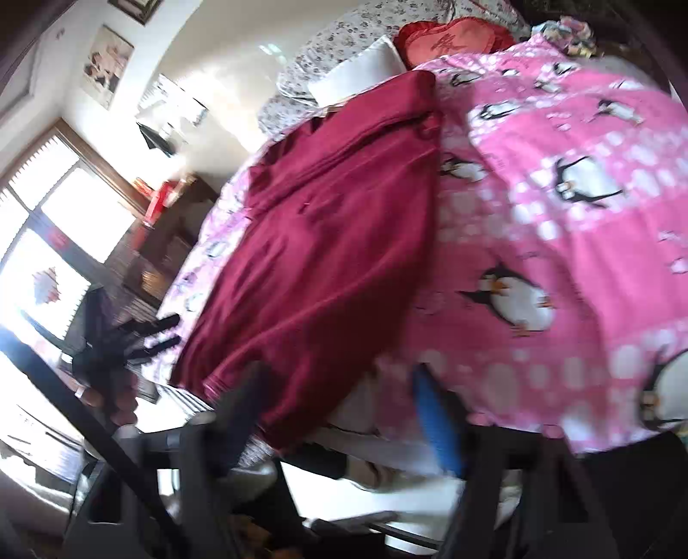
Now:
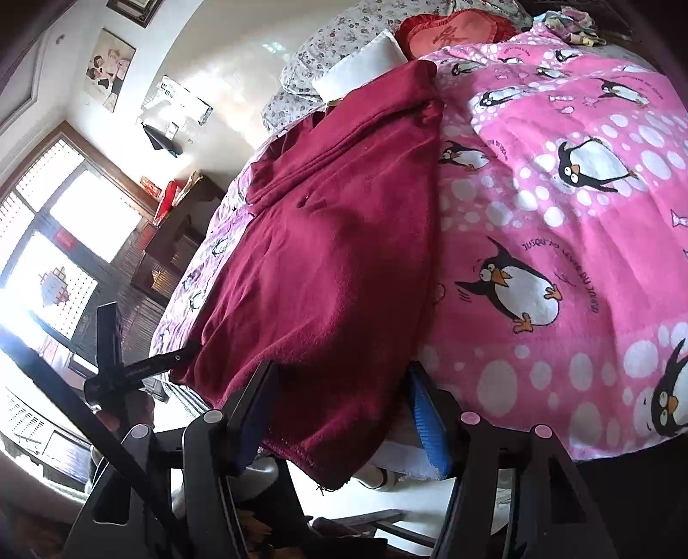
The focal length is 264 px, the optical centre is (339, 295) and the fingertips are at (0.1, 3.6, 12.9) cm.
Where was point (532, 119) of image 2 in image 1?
[530, 135]
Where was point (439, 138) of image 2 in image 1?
[439, 149]
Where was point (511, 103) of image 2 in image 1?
[509, 118]
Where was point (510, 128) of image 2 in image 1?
[508, 144]
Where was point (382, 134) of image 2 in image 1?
[382, 143]
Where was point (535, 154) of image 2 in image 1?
[531, 170]
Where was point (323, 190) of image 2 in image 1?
[322, 197]
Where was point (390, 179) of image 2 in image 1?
[390, 189]
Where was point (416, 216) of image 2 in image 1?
[416, 226]
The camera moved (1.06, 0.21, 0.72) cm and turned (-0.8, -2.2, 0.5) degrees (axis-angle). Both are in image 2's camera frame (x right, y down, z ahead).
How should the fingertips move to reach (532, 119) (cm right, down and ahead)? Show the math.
In image 1: (530, 135)
Lens distortion: too large to triangulate
Depth by eye: about 12.8 cm
Right of the camera: about 15.0 cm
Down from the camera: about -13.7 cm
From the fingertips = (right, down, depth) - fingertips = (15.0, -13.7, 12.8) - (0.1, 3.6, 12.9) = (14.9, -17.3, -0.1) cm
Between the fingers? no
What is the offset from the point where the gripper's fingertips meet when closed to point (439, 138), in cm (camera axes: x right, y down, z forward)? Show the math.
In image 1: (439, 149)
Lens distortion: too large to triangulate
Depth by eye: about 21.2 cm
Right of the camera: about 9.8 cm
Down from the camera: about -15.5 cm
From the fingertips = (right, down, depth) - fingertips = (9.8, -15.5, 21.2) - (0.1, 3.6, 12.9) = (9.7, -19.1, 8.3) cm
Between the fingers? no
